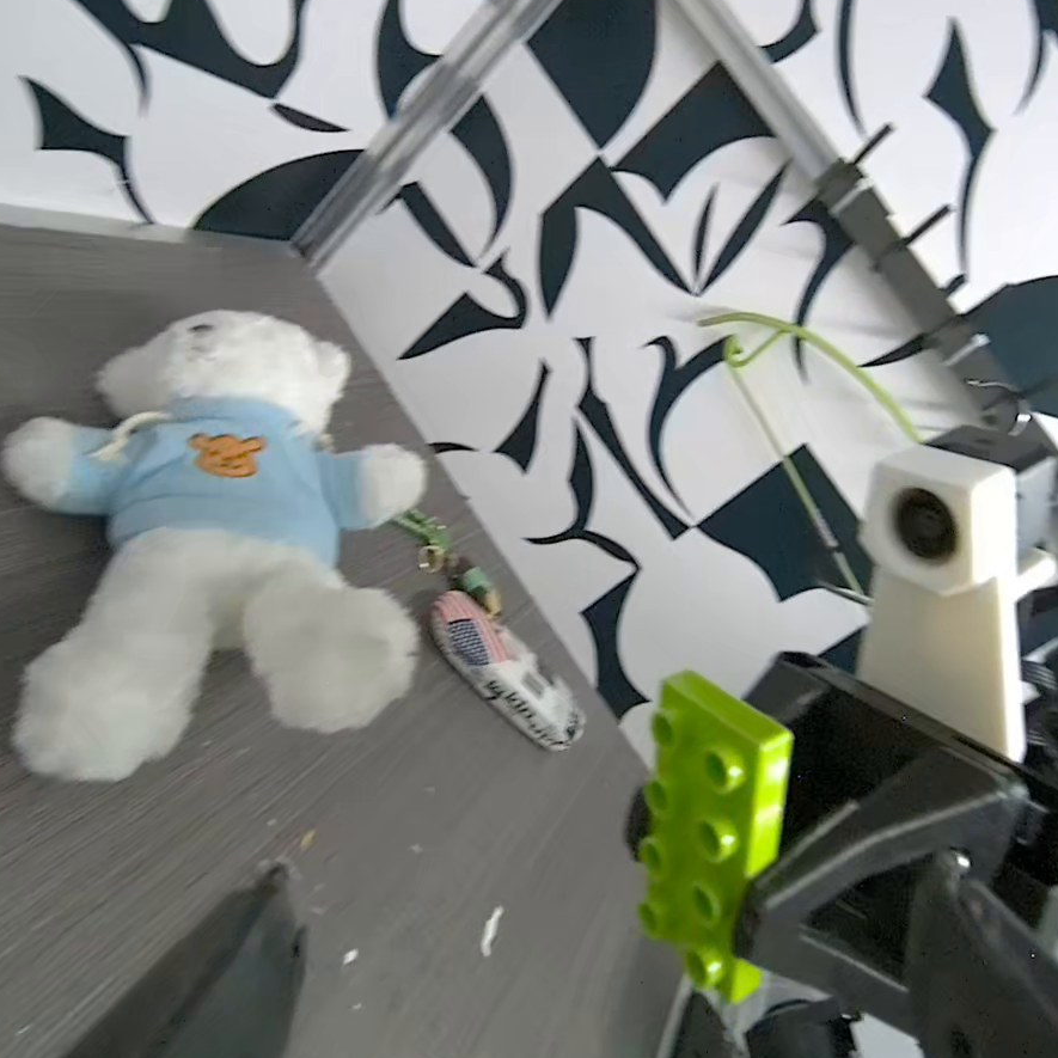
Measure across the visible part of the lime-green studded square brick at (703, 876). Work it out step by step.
Real size ≈ 6.0 cm
Edge pixels: (690, 977), (728, 692)
Size in the image = √((728 − 690)² + (977 − 692)²) = 288 px
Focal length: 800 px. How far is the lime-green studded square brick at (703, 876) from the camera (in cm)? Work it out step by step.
Distance from the camera = focal length × real size / size in the image = 800 × 6.0 / 288 = 16.7 cm
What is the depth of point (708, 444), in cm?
82.9
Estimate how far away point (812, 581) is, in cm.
81.3
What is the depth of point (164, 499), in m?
0.431
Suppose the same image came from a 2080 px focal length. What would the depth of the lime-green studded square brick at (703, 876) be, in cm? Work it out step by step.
Distance from the camera = focal length × real size / size in the image = 2080 × 6.0 / 288 = 43.3 cm
